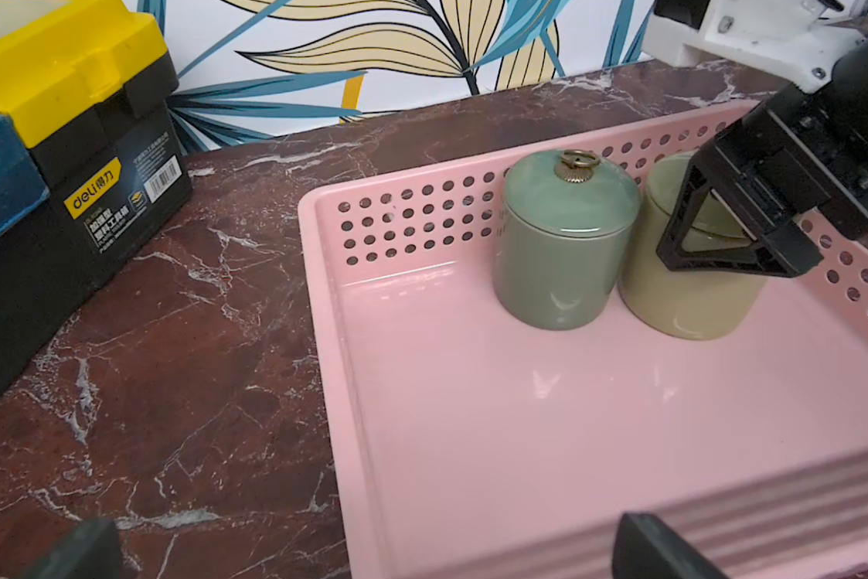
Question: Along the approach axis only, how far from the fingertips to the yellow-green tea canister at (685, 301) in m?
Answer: About 0.204 m, forward only.

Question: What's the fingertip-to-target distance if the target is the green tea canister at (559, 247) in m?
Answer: Something like 0.239 m.

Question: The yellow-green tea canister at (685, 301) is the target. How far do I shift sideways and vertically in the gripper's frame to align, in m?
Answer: You'd move 0.195 m right and 0.085 m down.

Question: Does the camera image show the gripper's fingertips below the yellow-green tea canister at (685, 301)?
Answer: Yes.

